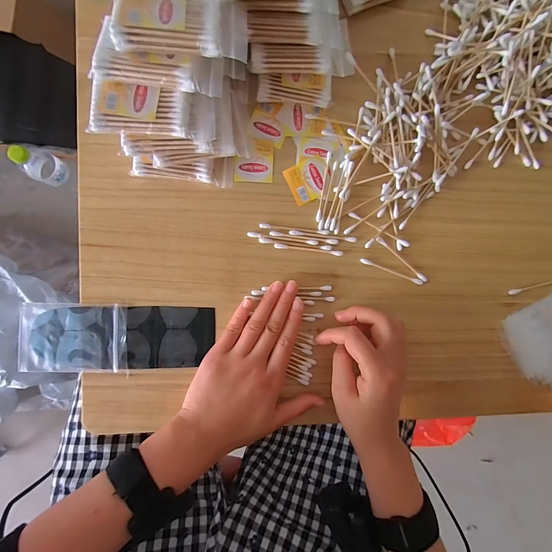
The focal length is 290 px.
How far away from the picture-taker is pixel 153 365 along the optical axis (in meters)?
0.287

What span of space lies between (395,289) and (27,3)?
0.709 metres

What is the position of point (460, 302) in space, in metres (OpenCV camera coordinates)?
(0.202, 0.029, 0.316)

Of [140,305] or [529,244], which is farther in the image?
[529,244]

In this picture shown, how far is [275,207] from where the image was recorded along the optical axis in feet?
0.964

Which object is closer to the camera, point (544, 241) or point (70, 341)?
point (70, 341)

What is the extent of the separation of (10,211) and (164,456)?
78.6 centimetres

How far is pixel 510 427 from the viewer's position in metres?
1.019

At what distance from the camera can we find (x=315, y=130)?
0.963ft

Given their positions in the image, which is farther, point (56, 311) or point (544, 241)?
point (544, 241)

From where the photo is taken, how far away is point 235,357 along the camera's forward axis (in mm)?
272

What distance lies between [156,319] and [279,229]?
15.2cm

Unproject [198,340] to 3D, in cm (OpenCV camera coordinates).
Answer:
(-7.8, 6.5, 29.1)

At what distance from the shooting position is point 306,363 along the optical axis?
0.298 meters

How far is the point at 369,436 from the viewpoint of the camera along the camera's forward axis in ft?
0.827

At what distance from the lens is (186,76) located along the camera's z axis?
20.8 centimetres

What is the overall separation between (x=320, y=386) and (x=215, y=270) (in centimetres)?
16.3

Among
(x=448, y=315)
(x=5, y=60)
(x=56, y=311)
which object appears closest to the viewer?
(x=56, y=311)

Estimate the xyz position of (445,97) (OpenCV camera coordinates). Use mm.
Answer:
(178, -188, 303)

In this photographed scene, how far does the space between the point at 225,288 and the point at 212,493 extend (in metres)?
0.235

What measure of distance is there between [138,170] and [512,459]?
1483mm

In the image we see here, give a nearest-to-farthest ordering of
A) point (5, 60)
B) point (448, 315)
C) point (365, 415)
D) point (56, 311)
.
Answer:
point (365, 415), point (56, 311), point (448, 315), point (5, 60)

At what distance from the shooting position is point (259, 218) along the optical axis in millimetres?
291
